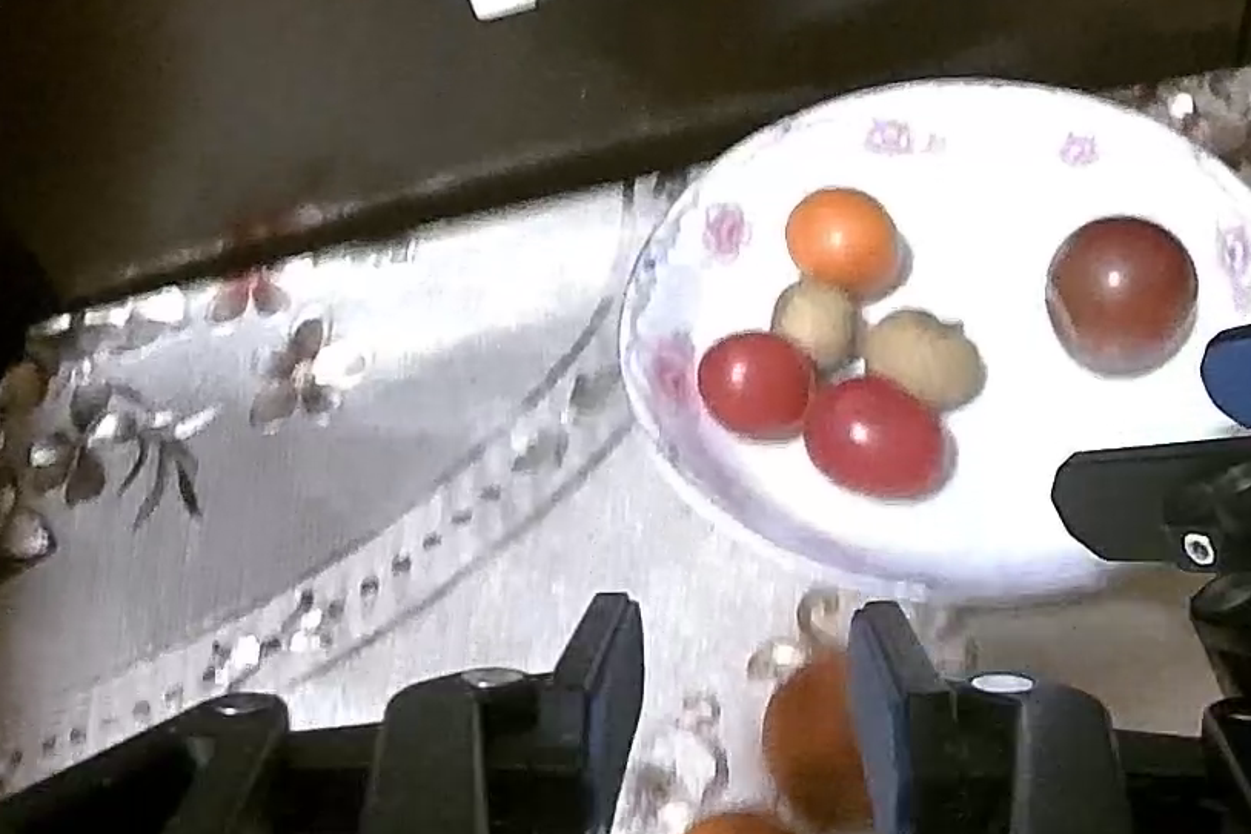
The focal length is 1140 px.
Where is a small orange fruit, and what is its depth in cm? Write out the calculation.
Pixel: (841, 234)
Opposite edges: (792, 213), (899, 268)
Apparent size = √((899 − 792)² + (268 − 213)²) = 120 px
True size ≈ 3.3 cm
Distance from the camera = focal length × true size / apparent size = 1140 × 3.3 / 120 = 31.4 cm
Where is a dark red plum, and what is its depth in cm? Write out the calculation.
Pixel: (1122, 277)
Opposite edges: (1122, 215), (1122, 377)
Apparent size = 377 − 215 = 162 px
True size ≈ 4.1 cm
Distance from the camera = focal length × true size / apparent size = 1140 × 4.1 / 162 = 28.9 cm
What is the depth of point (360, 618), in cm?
27.5
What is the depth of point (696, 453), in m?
0.269
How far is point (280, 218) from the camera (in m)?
0.358
